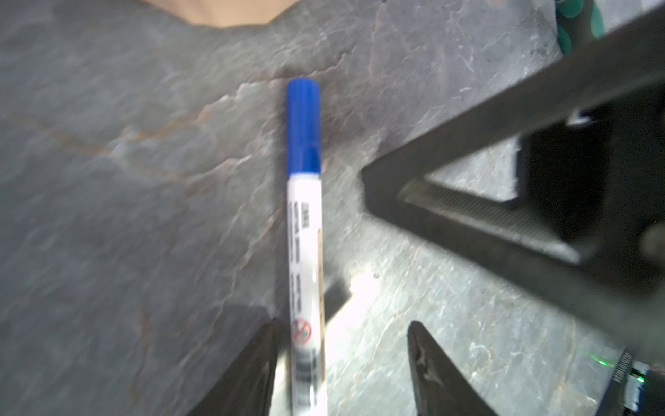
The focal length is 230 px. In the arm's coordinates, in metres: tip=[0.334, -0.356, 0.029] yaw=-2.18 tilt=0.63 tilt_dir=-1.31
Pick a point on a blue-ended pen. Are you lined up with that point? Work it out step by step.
Blue-ended pen: at (303, 119)
Going straight down, the gripper lands at: (331, 335)
Gap right in the image ≈ -0.013 m
Gap up in the image ≈ 0.083 m
Image right, in the arm's axes = (cos(yaw), sin(yaw)) = (cos(-2.18), sin(-2.18)) = (-0.572, -0.820)
Image up, in the arm's axes = (-sin(yaw), cos(yaw)) = (0.820, -0.572)
Move = gap right × image right + gap up × image up = -0.013 × (-0.572, -0.820) + 0.083 × (0.820, -0.572) = (0.075, -0.037) m
Target = tip + move = (0.334, -0.356) + (0.075, -0.037) = (0.409, -0.393) m
Length of the move = √(0.075² + (-0.037)²) = 0.084 m
Lined up (within 0.02 m)? 0.084 ≥ 0.02, so no
